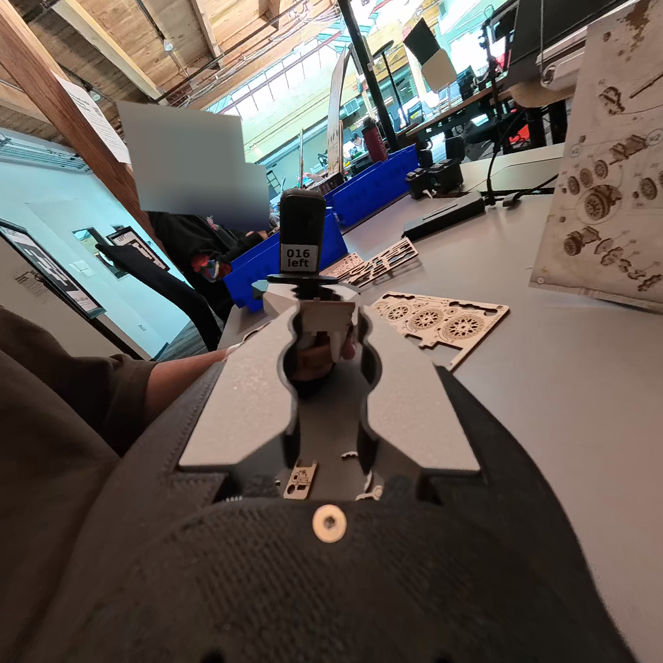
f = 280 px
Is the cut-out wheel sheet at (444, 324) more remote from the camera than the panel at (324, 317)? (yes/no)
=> yes
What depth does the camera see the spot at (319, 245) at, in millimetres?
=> 291
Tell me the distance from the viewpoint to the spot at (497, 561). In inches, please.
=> 1.8
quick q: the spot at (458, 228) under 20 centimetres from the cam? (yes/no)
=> no
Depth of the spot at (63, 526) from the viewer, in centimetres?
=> 22.5
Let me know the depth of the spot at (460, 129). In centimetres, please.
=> 270.1
